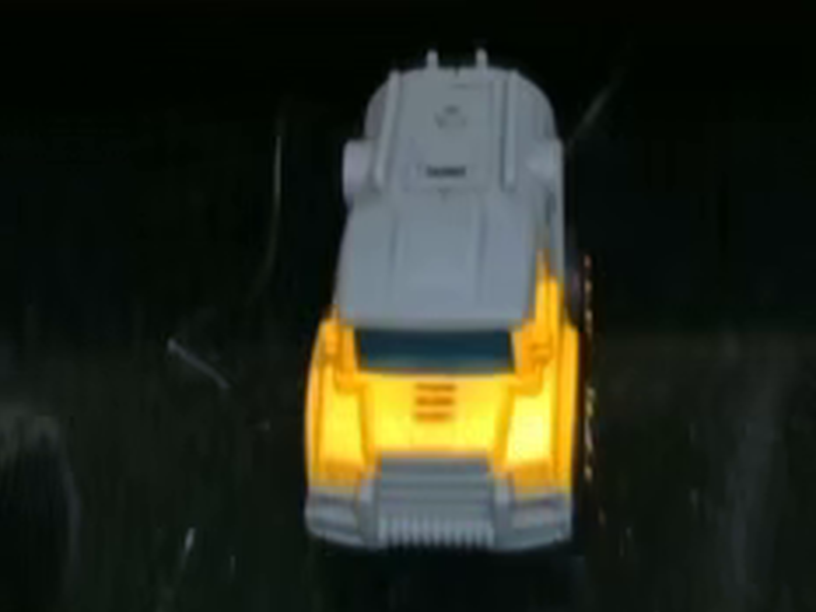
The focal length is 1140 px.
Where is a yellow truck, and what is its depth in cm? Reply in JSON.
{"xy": [450, 344], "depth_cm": 22.8}
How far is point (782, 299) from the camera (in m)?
0.32
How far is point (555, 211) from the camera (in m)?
0.26
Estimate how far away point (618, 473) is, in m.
0.27
